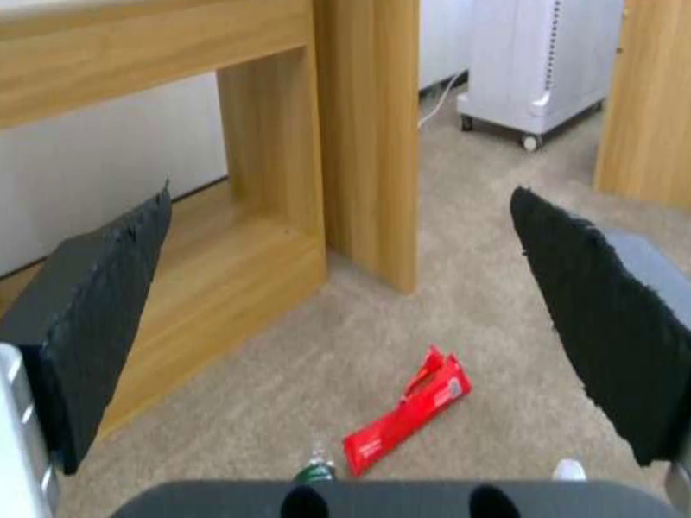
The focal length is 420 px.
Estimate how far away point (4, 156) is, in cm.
90.7
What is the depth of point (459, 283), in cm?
86.2
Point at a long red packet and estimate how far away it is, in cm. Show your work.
Position in the image: (408, 414)
Endpoints: (344, 450), (459, 362)
Apparent size = √((459 - 344)² + (450 - 362)²) = 145 px
Physical size ≈ 21.4 cm
Distance = focal length × physical size / apparent size = 420 × 21.4 / 145 = 62.0 cm
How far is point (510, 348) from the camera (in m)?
0.713
